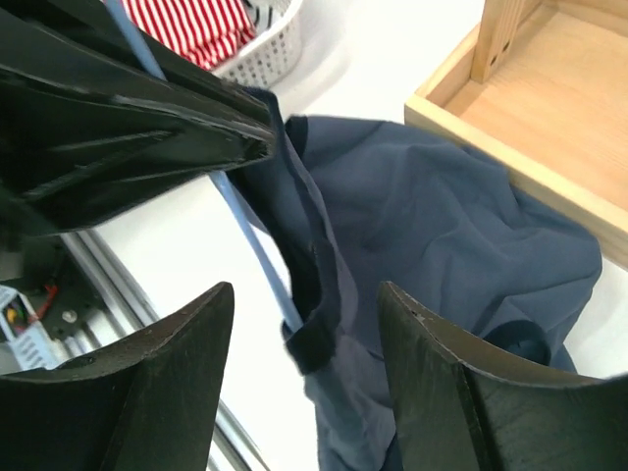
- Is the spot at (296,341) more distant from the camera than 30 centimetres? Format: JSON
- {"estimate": false}
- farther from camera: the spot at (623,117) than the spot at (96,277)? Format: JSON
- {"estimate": false}
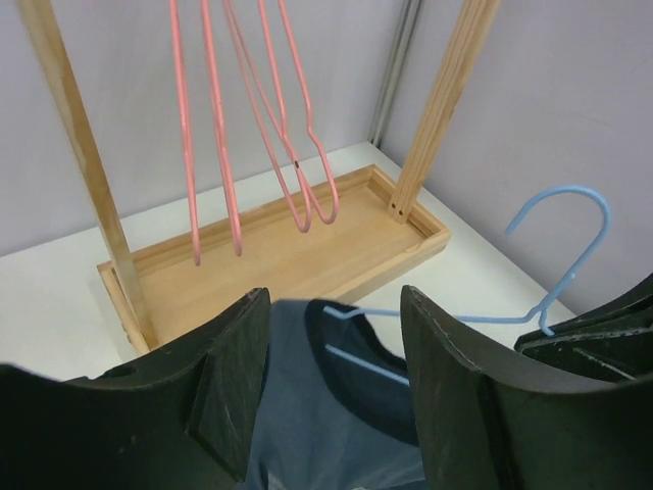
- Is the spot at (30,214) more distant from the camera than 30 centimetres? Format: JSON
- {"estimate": true}
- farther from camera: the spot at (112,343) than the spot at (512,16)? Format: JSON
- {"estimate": false}
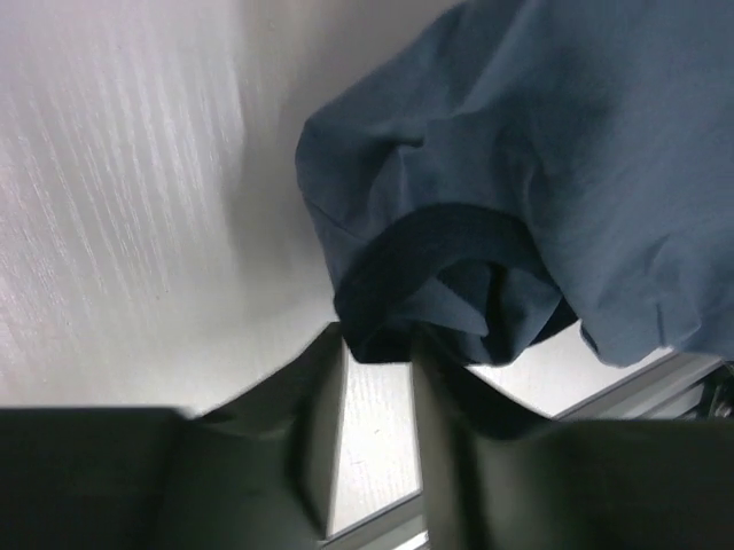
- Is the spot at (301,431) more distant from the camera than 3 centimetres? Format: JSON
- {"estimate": true}
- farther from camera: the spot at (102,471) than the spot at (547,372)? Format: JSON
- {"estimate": false}
